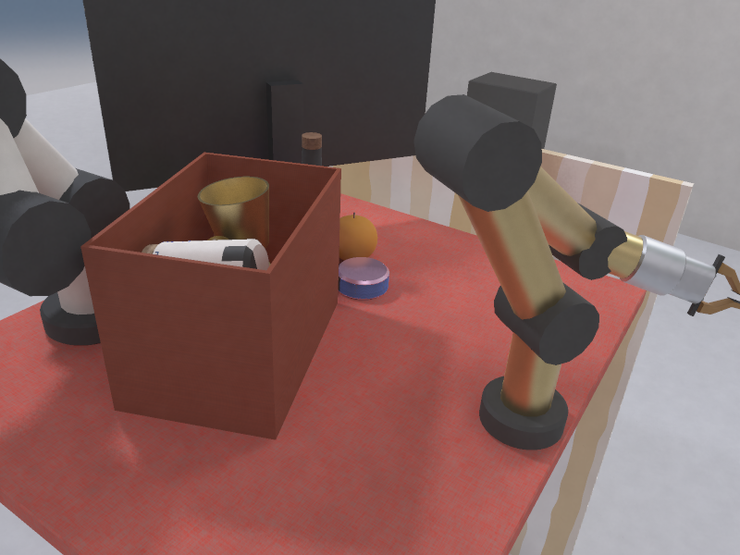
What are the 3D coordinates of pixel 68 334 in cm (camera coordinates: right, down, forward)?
(-40.1, 7.6, 83.9)

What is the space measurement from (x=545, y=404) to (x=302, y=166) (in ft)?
1.459

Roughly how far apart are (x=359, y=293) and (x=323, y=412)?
25.6 cm

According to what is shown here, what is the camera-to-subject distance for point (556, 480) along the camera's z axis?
1.485 m

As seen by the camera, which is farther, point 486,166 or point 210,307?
point 210,307

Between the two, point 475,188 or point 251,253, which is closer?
point 475,188

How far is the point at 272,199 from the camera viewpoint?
2.963ft

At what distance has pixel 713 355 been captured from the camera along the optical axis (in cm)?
249.4

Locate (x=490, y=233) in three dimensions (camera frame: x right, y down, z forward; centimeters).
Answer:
(11.0, -4.0, 57.4)

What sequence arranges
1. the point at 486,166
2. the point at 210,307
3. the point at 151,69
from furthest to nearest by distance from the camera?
the point at 151,69 → the point at 210,307 → the point at 486,166

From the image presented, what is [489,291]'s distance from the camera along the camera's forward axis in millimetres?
1027

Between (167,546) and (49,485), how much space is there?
15.5cm

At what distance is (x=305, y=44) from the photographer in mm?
1016

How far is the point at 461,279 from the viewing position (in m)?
1.057

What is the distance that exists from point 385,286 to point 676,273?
1.357ft

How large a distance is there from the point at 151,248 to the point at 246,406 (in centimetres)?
21.1

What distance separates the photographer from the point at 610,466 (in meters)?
1.958

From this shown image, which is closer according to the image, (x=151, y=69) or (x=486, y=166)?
(x=486, y=166)

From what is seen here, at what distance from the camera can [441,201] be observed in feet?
4.424

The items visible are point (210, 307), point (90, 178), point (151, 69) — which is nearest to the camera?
point (210, 307)

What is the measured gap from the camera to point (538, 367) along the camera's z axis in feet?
2.257

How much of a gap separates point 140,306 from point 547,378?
0.447 meters

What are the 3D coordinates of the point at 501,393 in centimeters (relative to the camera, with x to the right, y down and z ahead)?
(15.6, 13.7, 74.4)
